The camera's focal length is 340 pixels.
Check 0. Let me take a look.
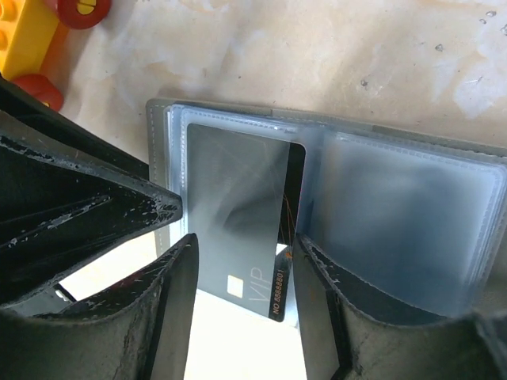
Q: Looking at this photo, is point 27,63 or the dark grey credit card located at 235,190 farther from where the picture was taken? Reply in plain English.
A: Point 27,63 is further.
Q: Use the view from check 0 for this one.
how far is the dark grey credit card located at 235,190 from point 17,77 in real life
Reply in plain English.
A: It comes to 5.1 inches.
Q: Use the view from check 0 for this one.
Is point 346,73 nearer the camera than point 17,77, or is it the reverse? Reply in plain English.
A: The closer one is point 346,73.
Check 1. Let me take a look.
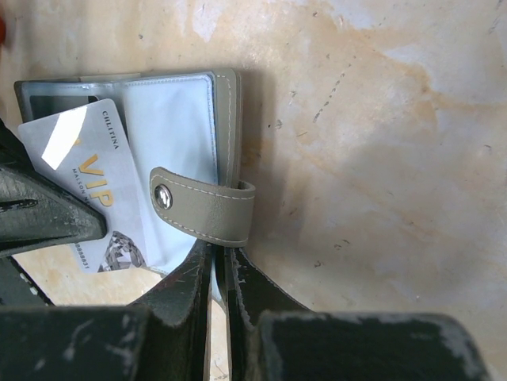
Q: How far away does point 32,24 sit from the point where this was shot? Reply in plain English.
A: 7.5 inches.
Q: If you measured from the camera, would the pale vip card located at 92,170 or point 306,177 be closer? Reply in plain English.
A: Looks like point 306,177.
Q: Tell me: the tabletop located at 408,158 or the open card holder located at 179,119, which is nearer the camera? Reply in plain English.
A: I'd say the tabletop.
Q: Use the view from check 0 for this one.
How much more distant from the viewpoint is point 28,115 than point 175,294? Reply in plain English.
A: It's 1.3 inches farther away.
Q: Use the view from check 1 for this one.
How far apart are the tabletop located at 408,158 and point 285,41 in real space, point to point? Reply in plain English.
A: Somewhere around 2.2 inches.
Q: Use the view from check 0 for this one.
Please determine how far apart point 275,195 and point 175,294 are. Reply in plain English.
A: Estimated: 2.3 inches.
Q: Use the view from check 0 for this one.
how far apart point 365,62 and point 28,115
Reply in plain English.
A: Close to 5.1 inches.
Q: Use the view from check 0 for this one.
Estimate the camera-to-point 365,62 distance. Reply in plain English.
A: Its depth is about 4.9 inches.
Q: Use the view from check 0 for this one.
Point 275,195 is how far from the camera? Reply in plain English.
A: Somewhere near 5.4 inches.
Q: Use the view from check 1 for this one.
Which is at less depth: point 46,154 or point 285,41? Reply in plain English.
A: Point 285,41 sits closer.
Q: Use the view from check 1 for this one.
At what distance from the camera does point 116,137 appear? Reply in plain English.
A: 6.3 inches.
